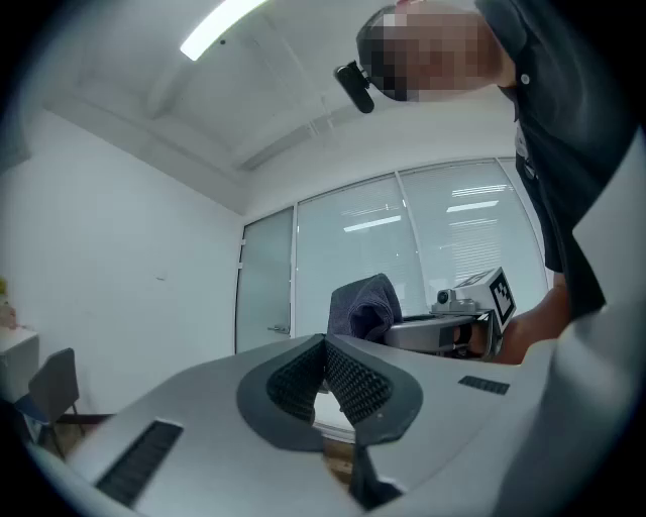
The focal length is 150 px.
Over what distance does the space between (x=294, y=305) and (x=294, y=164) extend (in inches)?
73.35

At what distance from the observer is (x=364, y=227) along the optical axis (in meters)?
1.27

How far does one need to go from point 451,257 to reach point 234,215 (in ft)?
8.22

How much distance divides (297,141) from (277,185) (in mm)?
821

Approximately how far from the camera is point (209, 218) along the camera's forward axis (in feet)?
5.30

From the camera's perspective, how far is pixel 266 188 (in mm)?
2052

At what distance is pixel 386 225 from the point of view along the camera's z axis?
1186 mm

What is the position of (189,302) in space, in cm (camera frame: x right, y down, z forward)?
(-143.9, 45.7, 129.2)

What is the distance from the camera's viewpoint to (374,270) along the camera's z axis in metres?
1.15

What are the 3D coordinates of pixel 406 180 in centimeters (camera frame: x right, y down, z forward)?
(74.4, -71.8, 118.0)

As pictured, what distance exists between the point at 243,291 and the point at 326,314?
45.35 inches

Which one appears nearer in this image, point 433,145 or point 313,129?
point 433,145

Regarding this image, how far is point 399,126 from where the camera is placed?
4.323 ft

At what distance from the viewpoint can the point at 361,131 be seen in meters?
1.53

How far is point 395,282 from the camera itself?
1061mm

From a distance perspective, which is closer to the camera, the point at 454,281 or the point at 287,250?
the point at 454,281
